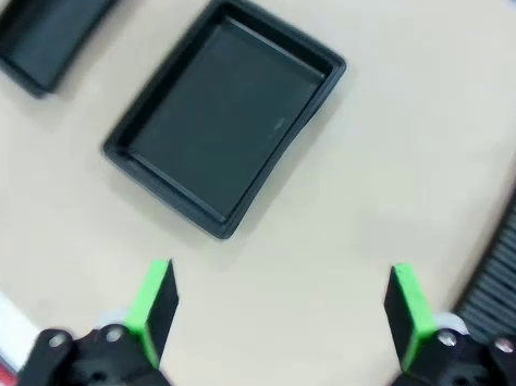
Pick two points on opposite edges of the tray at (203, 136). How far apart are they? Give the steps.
True size: about 18.6 cm
Opposite edges: (162, 197), (283, 22)
Apparent size = sqrt((283 - 162)^2 + (197 - 22)^2) = 213 px
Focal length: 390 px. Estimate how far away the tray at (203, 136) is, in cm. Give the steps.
Distance = focal length * true size / apparent size = 390 * 18.6 / 213 = 34.1 cm
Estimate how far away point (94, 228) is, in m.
0.34
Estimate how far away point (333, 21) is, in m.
0.37
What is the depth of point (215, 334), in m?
0.33
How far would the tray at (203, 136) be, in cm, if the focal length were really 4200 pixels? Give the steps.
Distance = focal length * true size / apparent size = 4200 * 18.6 / 213 = 366.8 cm
